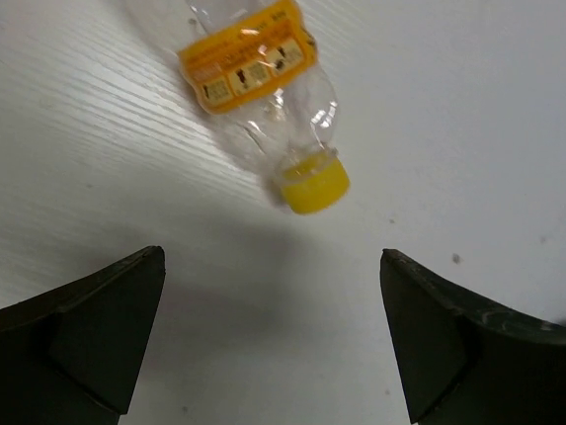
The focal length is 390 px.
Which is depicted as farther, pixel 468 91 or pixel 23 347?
pixel 468 91

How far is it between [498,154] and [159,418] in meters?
0.259

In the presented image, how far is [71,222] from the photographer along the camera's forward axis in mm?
184

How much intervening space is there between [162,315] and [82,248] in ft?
0.171

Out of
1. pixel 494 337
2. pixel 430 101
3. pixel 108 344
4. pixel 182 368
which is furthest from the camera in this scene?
pixel 430 101

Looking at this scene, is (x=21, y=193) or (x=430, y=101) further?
(x=430, y=101)

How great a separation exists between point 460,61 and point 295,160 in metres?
0.128

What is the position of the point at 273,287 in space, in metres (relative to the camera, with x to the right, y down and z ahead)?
(-0.005, 0.042, 0.218)

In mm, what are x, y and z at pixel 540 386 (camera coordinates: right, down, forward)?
(37, 25, 55)

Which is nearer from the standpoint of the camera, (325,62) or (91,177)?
(91,177)

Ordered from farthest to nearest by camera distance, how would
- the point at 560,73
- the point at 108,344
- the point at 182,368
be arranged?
the point at 560,73, the point at 182,368, the point at 108,344

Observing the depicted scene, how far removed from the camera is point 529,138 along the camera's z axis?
0.840 ft

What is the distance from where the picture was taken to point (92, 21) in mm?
176

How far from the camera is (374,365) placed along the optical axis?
0.244 m

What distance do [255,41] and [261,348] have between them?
16.0 centimetres

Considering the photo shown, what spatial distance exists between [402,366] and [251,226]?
4.41 inches

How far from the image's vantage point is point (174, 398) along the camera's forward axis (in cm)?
20.9

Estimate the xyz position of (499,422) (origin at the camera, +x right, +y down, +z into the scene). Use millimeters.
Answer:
(39, 38, 68)

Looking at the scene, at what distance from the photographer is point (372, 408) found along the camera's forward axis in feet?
0.813

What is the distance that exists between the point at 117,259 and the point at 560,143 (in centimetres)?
29.2

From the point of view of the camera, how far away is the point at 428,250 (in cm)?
24.4

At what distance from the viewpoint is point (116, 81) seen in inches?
7.17

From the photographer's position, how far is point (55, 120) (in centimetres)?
17.7
